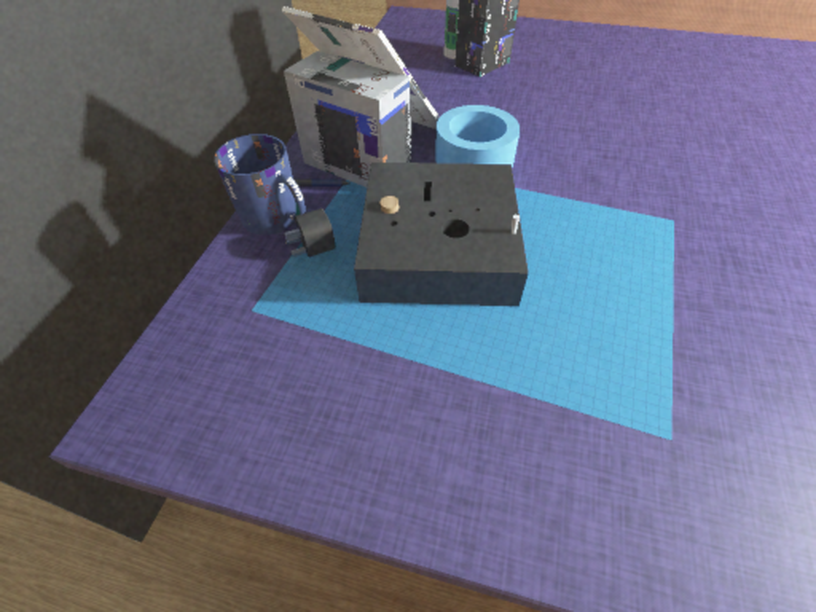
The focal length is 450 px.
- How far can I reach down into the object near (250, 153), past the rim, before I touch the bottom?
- 0.08 m
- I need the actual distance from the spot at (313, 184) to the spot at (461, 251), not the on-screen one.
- 0.25 m
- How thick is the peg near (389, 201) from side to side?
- 0.02 m
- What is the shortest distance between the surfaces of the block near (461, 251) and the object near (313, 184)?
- 0.04 m
